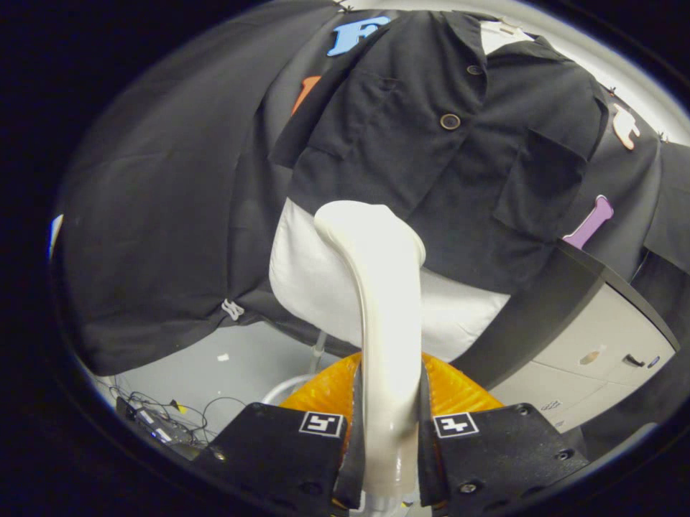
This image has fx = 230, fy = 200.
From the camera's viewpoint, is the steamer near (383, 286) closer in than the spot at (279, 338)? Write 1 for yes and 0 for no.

1

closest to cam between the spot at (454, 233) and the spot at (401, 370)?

spot at (401, 370)

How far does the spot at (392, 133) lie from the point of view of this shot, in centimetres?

23.3

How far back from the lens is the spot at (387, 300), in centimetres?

12.4

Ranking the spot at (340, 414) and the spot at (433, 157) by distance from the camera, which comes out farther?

spot at (433, 157)

